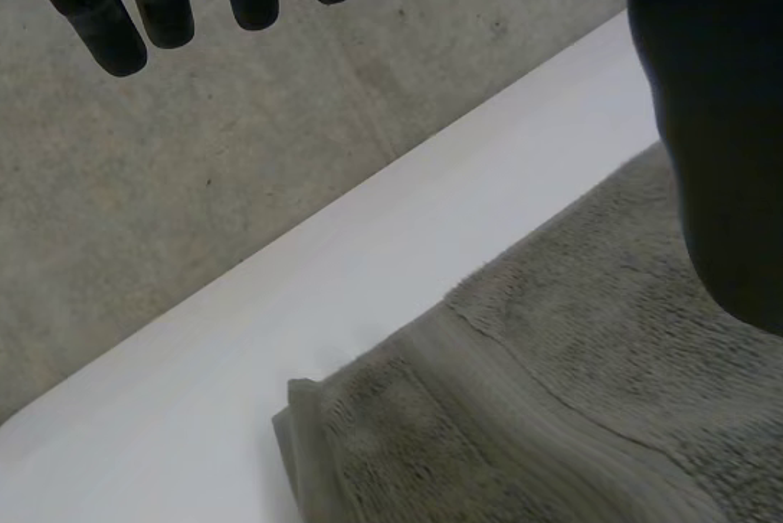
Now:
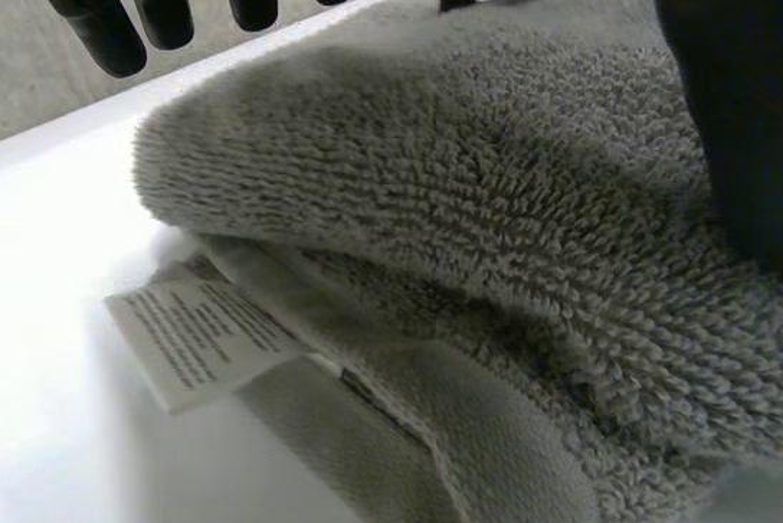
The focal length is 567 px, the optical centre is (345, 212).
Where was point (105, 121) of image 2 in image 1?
[428, 172]
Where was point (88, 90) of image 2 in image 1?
[391, 148]
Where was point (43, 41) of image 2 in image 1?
[355, 113]
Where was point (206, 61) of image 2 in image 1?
[486, 105]
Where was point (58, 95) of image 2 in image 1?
[369, 157]
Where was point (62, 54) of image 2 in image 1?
[370, 121]
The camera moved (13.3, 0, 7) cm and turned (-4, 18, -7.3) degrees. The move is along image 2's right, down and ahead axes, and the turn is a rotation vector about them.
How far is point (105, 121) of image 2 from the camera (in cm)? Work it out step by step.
Same point in image 1: (428, 172)
Lens distortion: small
Corrected for the turn = (428, 172) rotated by (4, -18, 7.3) degrees = (256, 131)
Parallax in x = 256 - 105 = 151 px
Pixels from centre = 256 - 345 = -89 px
Depth = (focal length * move right - pixels from centre * move ahead) / parallax = (567 * 13.3 - (-89) * 7) / 151 = (7541.1 - (-623)) / 151 = 8164.1 / 151 = 54.1 cm
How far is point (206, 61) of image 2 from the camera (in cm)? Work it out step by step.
Same point in image 1: (486, 105)
Lens distortion: small
Corrected for the turn = (486, 105) rotated by (4, -18, 7.3) degrees = (321, 75)
Parallax in x = 321 - 206 = 115 px
Pixels from centre = 321 - 345 = -24 px
Depth = (focal length * move right - pixels from centre * move ahead) / parallax = (567 * 13.3 - (-24) * 7) / 115 = (7541.1 - (-168)) / 115 = 7709.1 / 115 = 67.0 cm
